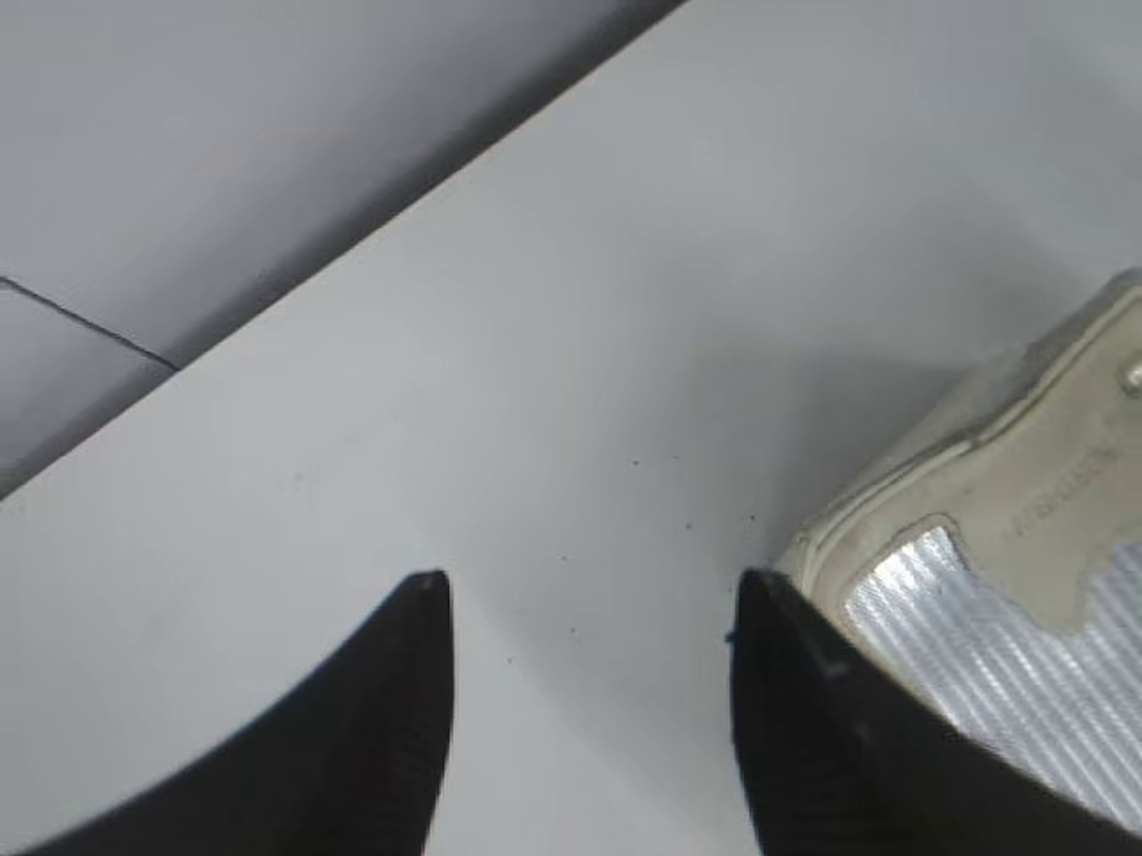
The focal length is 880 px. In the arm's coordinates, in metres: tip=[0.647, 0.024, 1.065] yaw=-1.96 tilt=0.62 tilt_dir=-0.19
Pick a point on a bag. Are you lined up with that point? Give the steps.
Bag: pixel (1017, 555)
Where the gripper would land, going straight down: (668, 626)
Error right in the image ≈ 0.111 m
Error up in the image ≈ 0.025 m
Image right, in the arm's axes = (cos(yaw), sin(yaw)) = (cos(-1.96), sin(-1.96)) = (-0.379, -0.925)
Image up, in the arm's axes = (-sin(yaw), cos(yaw)) = (0.925, -0.379)
Move = error right × image right + error up × image up = 0.111 × (-0.379, -0.925) + 0.025 × (0.925, -0.379) = (-0.019, -0.112) m
New position = tip + move = (0.647, 0.024) + (-0.019, -0.112) = (0.628, -0.088) m
Distance to move = √((-0.019)² + (-0.112)²) = 0.114 m
Lined up (within 0.02 m)? 0.114 ≥ 0.02, so no
